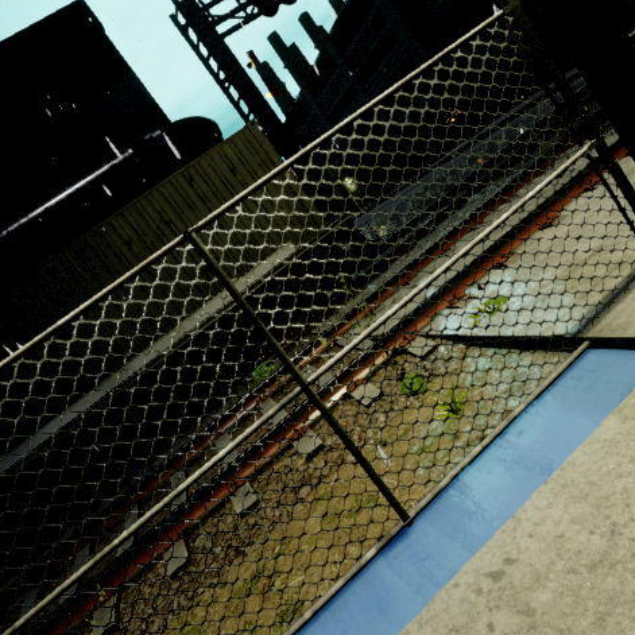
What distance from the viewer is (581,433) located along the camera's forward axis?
244 centimetres

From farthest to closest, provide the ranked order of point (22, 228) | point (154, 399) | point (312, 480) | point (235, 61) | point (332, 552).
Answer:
point (235, 61) > point (22, 228) > point (154, 399) > point (312, 480) > point (332, 552)

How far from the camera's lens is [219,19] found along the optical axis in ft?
38.4

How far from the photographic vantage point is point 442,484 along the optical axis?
8.63 feet

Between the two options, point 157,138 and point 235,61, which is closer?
point 157,138

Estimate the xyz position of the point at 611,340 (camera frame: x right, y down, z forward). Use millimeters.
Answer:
(1782, 139, 2843)

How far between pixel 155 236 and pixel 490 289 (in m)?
6.10

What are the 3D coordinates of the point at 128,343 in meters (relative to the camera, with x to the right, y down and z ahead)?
(-3.59, 0.48, 7.84)

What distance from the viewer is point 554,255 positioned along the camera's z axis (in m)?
4.46

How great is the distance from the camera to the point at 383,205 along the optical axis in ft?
120

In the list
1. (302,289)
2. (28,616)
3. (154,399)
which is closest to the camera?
(28,616)

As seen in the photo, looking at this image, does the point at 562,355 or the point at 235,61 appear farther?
the point at 235,61

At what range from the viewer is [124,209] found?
7.88 m

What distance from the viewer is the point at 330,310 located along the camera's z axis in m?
9.06

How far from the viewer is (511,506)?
2288mm

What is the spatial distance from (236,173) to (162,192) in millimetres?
1524

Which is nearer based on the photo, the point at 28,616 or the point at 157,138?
the point at 28,616

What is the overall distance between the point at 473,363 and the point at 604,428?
1535mm

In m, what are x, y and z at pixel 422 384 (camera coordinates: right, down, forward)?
(0.86, 0.56, 3.73)

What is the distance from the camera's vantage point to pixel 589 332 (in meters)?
3.00

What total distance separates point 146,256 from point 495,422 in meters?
6.97

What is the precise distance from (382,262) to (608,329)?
6.75 m

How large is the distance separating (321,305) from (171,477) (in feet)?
19.6
